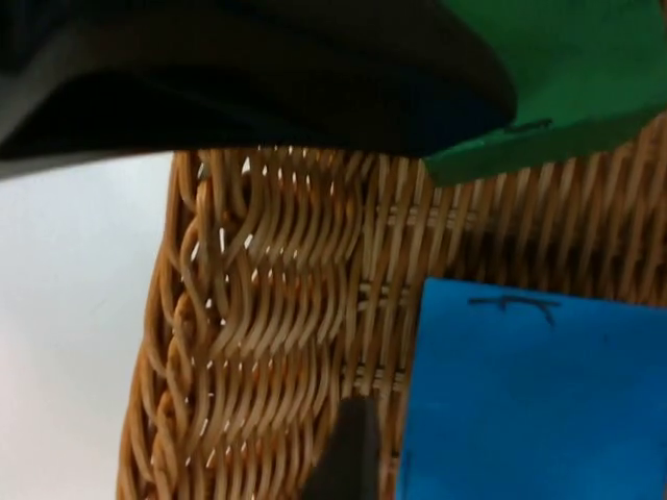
Along the viewing direction, how far away is the point at (351,293)? Report lengths in cm.

18.7

In the actual world, the blue cube at pixel (532,391) is how far from the point at (584,89)? Report lengths in cm.

6.2

Distance from the point at (128,330) to the point at (115,224)? Report lengths in cm.

3.7

which of the point at (384,463) and the blue cube at pixel (532,391) does the camera see from farther away

point at (384,463)

What's the 3D distance the point at (351,293) to the point at (351,354)? Report lengths in cm.

1.8

Say whether the point at (115,224) is located less than 50 centimetres from the camera that shot this. Write 1 for yes and 0 for no.

1

From this vantage point, how far off is the point at (128,330)? Report lengths in cm.

21.7

Depth estimate for the point at (231,318), please. Report lengths in cm.

15.1

